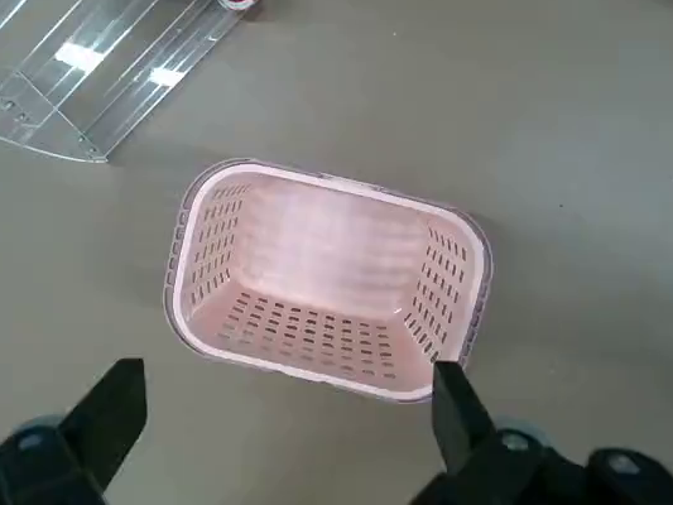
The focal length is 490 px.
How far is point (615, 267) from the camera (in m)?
0.631
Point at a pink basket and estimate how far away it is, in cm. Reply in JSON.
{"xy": [325, 278], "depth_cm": 63.7}
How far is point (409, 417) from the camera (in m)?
0.663
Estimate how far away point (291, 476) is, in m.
0.677
